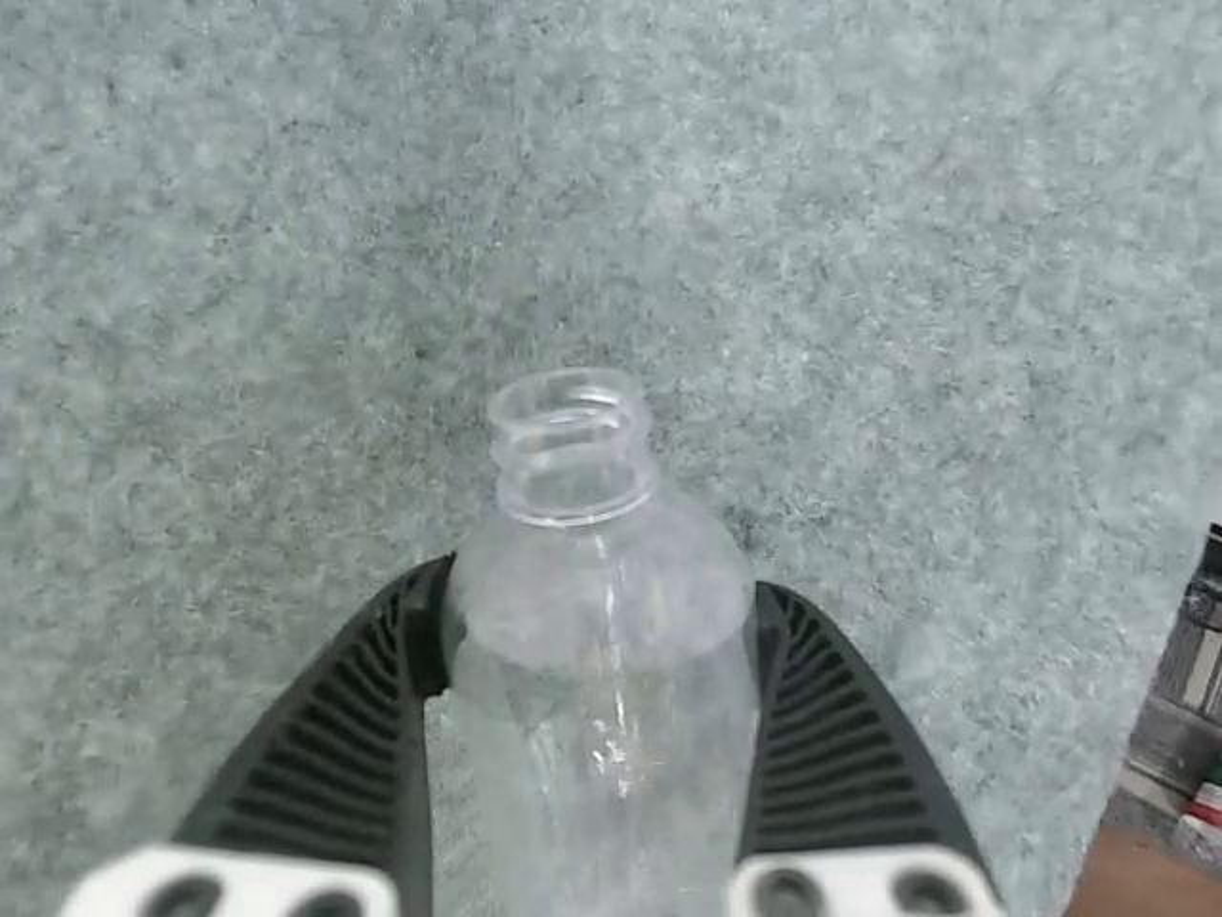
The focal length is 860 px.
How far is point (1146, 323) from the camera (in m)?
0.215
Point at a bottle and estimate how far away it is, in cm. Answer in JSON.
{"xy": [600, 625], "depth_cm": 11.9}
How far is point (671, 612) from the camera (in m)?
0.120
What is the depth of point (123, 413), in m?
0.186
